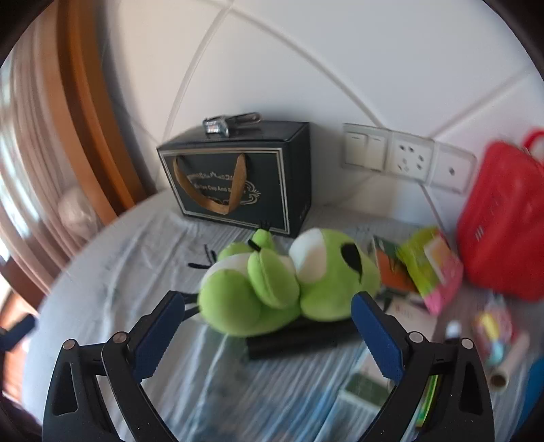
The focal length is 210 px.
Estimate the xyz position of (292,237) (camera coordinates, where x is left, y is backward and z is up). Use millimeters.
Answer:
(-43, -362, -9)

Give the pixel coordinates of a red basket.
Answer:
(503, 218)

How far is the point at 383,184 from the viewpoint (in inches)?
13.16

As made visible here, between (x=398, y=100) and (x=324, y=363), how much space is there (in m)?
0.381

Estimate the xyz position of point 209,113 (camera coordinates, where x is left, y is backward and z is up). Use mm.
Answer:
(123, -382, 252)

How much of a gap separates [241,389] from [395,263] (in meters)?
0.233

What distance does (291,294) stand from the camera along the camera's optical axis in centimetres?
18.1

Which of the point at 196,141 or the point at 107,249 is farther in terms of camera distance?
the point at 107,249

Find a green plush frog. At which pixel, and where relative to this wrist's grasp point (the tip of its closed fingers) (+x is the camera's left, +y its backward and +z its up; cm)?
(272, 282), offset (-0.3, -4.1, -0.6)

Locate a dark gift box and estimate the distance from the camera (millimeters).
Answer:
[238,177], 299 millimeters

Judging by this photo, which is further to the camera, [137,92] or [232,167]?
[137,92]

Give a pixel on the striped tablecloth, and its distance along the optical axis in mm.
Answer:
(190,391), 188 mm

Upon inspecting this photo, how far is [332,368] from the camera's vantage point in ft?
0.640

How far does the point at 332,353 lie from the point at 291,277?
0.118 m

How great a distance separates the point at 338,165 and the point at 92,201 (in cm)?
93.5

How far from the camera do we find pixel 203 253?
0.360 meters

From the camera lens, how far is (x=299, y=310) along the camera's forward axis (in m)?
0.211

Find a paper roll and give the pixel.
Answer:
[506, 367]

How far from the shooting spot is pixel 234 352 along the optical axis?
22.7 cm

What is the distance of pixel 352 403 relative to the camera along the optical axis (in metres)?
0.157

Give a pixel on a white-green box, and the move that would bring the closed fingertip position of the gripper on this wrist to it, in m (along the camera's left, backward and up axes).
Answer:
(363, 384), offset (-0.093, -0.021, -0.114)

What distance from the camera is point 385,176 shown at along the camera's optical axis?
0.323 m

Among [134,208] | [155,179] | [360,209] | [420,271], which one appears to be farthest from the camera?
[155,179]
